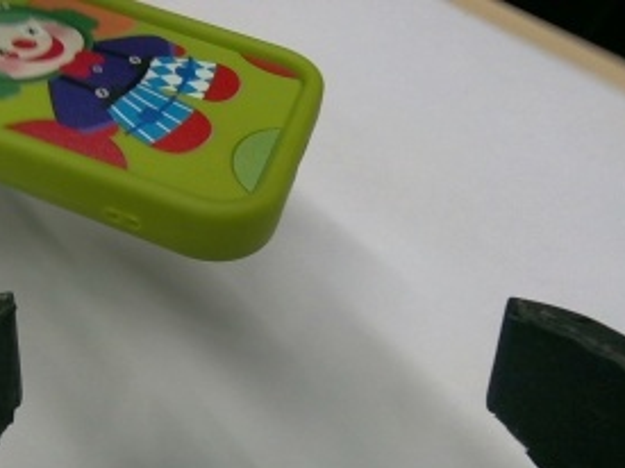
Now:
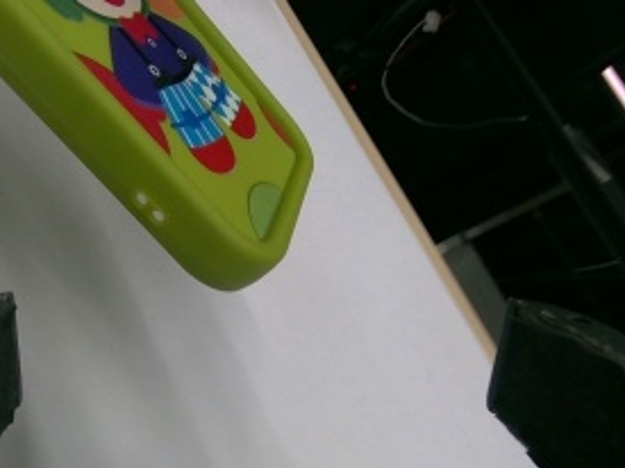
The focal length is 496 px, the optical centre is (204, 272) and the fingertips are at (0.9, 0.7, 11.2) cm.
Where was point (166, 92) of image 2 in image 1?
[117, 105]
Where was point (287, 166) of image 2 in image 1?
[289, 101]
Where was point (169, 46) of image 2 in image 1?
[119, 61]
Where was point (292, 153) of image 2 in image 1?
[296, 83]
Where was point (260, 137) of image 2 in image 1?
[246, 88]
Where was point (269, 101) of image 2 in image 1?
[255, 47]
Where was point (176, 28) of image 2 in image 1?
[127, 40]
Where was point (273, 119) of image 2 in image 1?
[266, 61]
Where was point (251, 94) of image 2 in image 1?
[231, 51]
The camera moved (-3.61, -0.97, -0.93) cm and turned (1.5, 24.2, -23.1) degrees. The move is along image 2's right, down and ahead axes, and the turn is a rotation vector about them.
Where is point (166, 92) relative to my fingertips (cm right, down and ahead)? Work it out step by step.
In image 1: (117, 105)
Lens distortion: small
With the camera's turn undone = (117, 105) rotated by (-1.5, -24.2, 23.1) degrees = (-35, 26)
Parallax in x = -35 − 166 = -201 px
Pixels from centre = -35 − 204 = -239 px
Depth = (focal length × move right − pixels from centre × move ahead) / parallax = (496 × (-3.61) − (-239) × (-0.93)) / (-201) = (-1790.56 − 222.27) / (-201) = -2012.83 / (-201) = 10.0 cm
Right of the camera = (x − centre x) × depth / focal length = (166 − 204) × 10.0 / 496 = -0.8 cm
Down from the camera = (y − centre y) × depth / focal length = (92 − 272) × 10.0 / 496 = -3.6 cm
Offset = (right, down, depth) − fingertips = (-0.8, -3.6, 10.0) − (0.9, 0.7, 11.2) = (-1.7, -4.3, -1.2) cm
Is that point where the fingertips would close? no
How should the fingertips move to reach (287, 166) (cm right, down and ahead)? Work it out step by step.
In image 1: (289, 101)
Lens distortion: small
With the camera's turn undone = (289, 101) rotated by (-1.5, -24.2, 23.1) degrees = (140, 121)
Parallax in x = 140 − 287 = -147 px
Pixels from centre = 140 − 204 = -64 px
Depth = (focal length × move right − pixels from centre × move ahead) / parallax = (496 × (-3.61) − (-64) × (-0.93)) / (-147) = (-1790.56 − 59.52) / (-147) = -1850.08 / (-147) = 12.6 cm
Right of the camera = (x − centre x) × depth / focal length = (287 − 204) × 12.6 / 496 = 2.1 cm
Down from the camera = (y − centre y) × depth / focal length = (166 − 272) × 12.6 / 496 = -2.7 cm
Offset = (right, down, depth) − fingertips = (2.1, -2.7, 12.6) − (0.9, 0.7, 11.2) = (1.2, -3.4, 1.4) cm
Is that point where the fingertips would close? no
